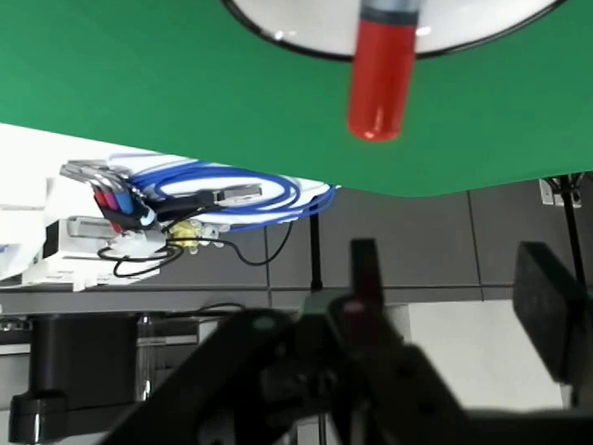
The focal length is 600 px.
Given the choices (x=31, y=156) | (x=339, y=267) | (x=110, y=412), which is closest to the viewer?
(x=31, y=156)

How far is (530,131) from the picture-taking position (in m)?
0.497

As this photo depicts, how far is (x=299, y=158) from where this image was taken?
0.550 m

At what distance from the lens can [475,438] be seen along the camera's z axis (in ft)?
0.259

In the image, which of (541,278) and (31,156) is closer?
(541,278)

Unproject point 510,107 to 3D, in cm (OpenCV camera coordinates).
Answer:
(16.2, -8.7, 44.2)

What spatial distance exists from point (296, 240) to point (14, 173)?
1.326 meters

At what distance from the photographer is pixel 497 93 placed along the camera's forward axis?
41.7 cm

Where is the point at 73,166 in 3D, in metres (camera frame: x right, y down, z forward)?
(-0.219, -0.056, 0.611)

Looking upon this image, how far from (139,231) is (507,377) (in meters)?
1.913

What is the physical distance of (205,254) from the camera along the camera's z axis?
1.761m

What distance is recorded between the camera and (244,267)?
180.9 cm

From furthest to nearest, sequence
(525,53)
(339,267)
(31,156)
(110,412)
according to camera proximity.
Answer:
(339,267)
(110,412)
(31,156)
(525,53)

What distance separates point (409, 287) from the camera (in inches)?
82.11

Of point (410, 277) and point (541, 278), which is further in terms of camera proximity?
point (410, 277)

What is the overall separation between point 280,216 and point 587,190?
225.5cm

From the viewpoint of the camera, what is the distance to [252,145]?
51.0 centimetres

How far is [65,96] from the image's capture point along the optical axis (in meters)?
0.402

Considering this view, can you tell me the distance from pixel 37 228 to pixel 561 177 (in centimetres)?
235.9

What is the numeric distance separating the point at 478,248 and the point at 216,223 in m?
1.640

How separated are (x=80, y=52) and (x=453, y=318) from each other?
6.670 feet

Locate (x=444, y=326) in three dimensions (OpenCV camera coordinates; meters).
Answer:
(0.541, 0.380, 2.174)

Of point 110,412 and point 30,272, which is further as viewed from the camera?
point 110,412
